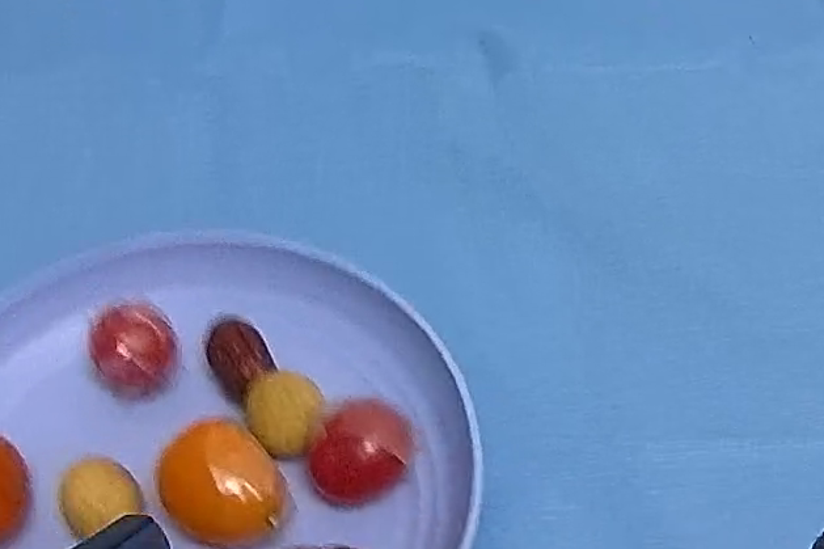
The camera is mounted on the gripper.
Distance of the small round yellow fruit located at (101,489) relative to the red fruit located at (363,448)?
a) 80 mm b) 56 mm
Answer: a) 80 mm
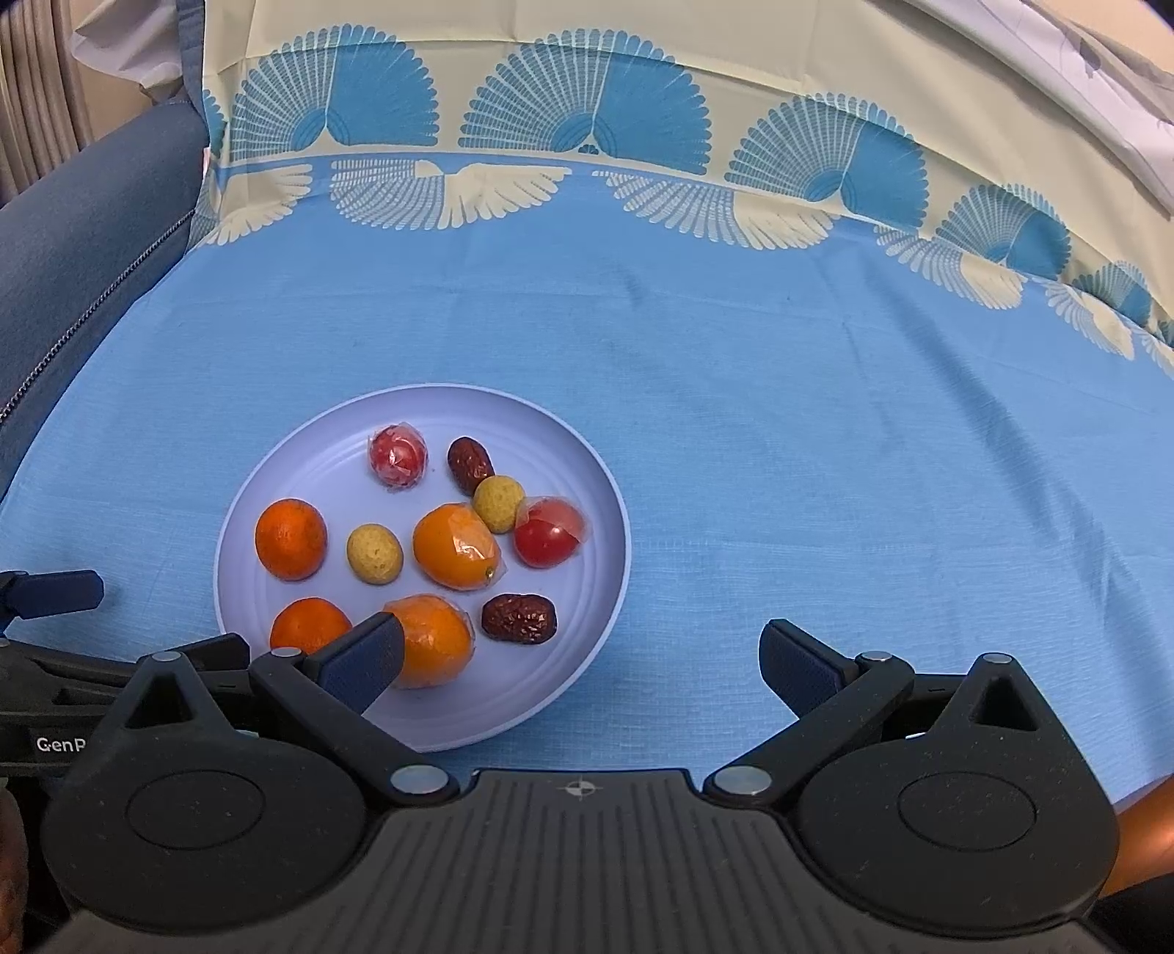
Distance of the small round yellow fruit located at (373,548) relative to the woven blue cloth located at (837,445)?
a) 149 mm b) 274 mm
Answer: b) 274 mm
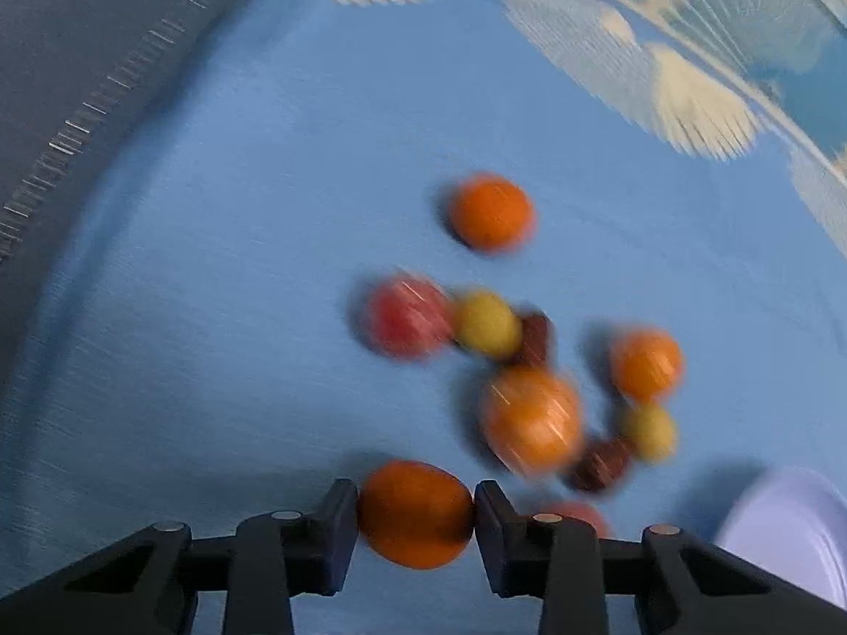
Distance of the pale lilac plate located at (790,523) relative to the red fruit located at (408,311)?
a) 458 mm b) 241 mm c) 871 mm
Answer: b) 241 mm
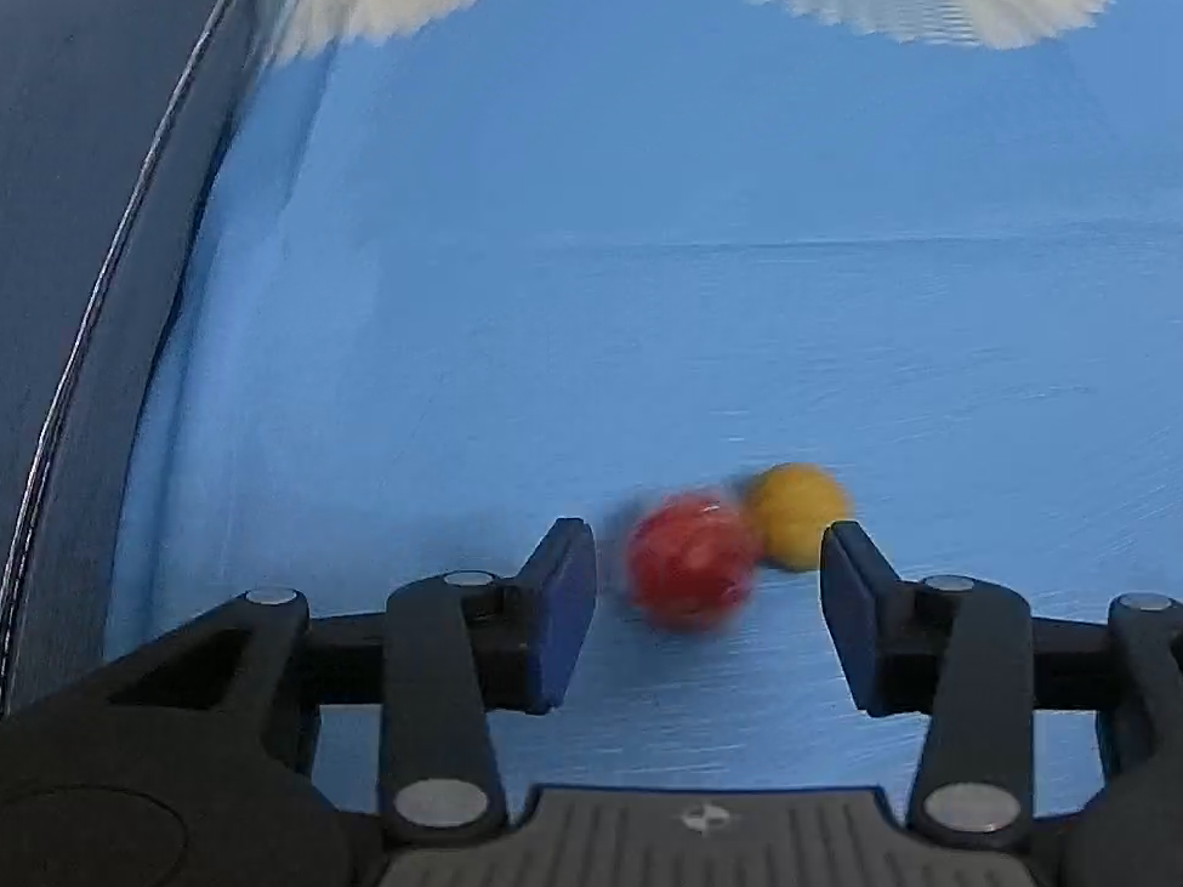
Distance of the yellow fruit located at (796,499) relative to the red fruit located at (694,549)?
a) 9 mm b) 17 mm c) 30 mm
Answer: c) 30 mm
